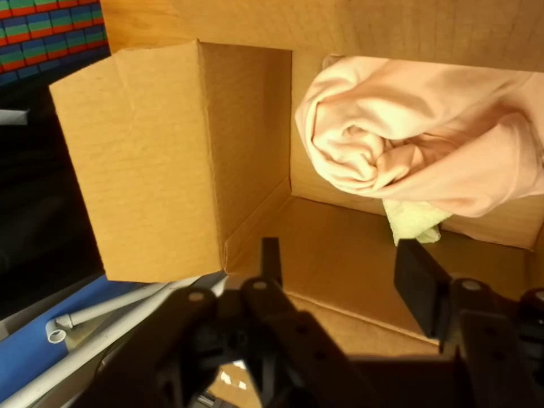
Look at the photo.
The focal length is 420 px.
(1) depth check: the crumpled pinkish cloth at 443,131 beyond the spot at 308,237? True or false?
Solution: False
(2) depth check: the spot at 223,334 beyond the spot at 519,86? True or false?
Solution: False
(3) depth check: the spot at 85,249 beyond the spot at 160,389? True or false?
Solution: True
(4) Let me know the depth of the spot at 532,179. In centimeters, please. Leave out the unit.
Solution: 34.7
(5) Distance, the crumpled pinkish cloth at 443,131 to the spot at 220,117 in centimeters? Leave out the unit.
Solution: 20.7
